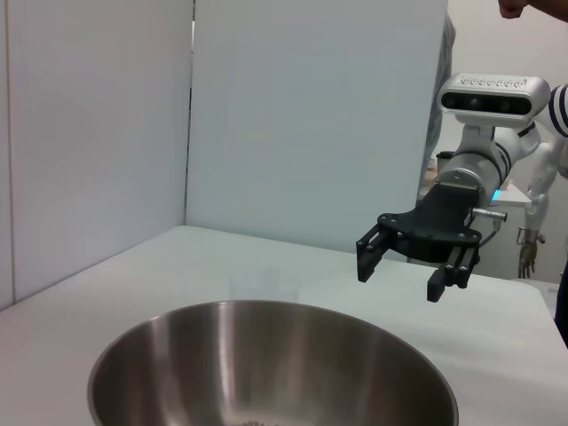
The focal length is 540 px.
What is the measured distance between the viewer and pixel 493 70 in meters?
2.194

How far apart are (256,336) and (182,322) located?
0.062 m

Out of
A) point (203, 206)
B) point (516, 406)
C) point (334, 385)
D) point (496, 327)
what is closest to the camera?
point (334, 385)

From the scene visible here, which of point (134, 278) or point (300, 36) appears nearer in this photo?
point (134, 278)

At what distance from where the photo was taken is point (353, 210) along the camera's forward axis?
89.6 cm

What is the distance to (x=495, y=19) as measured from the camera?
2.160m

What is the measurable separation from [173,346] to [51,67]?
14.93 inches

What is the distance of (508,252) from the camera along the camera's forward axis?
8.073 feet

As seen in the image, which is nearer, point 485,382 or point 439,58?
point 485,382

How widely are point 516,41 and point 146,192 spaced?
185.6 centimetres

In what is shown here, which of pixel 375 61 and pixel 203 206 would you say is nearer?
pixel 375 61

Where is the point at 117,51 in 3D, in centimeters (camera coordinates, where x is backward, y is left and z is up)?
(-72.2, 21.2, 21.8)

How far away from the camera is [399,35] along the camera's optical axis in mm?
830

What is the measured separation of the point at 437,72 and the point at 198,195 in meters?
0.449

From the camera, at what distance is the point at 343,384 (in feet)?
1.346

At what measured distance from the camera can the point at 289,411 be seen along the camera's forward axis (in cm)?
42.0

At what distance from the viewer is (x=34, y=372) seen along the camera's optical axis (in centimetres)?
47.5

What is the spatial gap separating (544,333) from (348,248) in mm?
337

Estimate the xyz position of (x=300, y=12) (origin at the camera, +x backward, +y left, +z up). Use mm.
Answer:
(-863, -35, 321)

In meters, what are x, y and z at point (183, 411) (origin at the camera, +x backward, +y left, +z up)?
(-0.396, 0.069, -0.143)

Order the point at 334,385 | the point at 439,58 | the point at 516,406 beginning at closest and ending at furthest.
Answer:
1. the point at 334,385
2. the point at 516,406
3. the point at 439,58

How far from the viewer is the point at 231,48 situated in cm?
90.3

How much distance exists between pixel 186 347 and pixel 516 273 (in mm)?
2368
